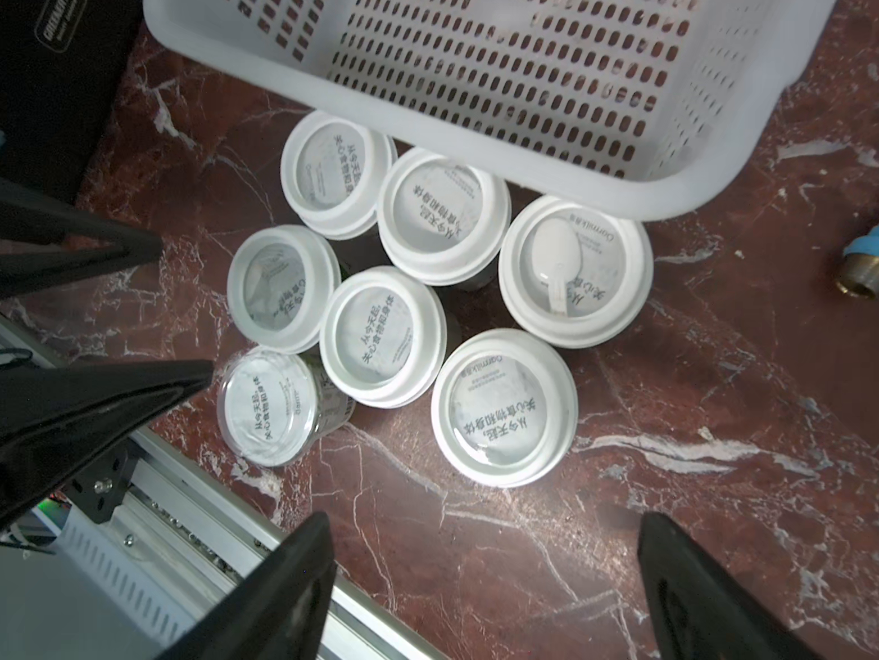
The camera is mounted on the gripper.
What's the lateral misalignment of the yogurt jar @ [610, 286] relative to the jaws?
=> Right by 59 millimeters
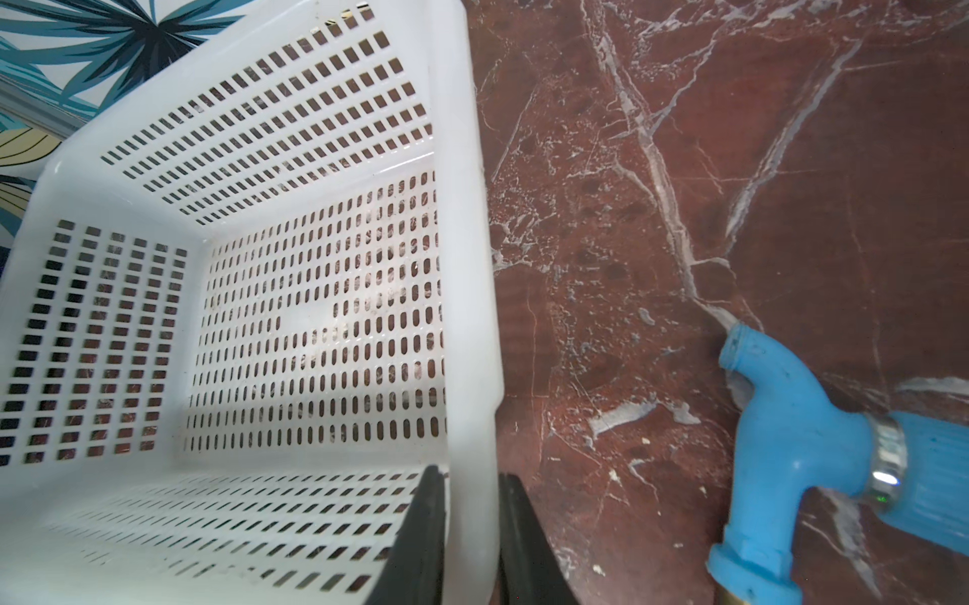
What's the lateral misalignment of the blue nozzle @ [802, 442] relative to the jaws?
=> Right by 120 millimeters
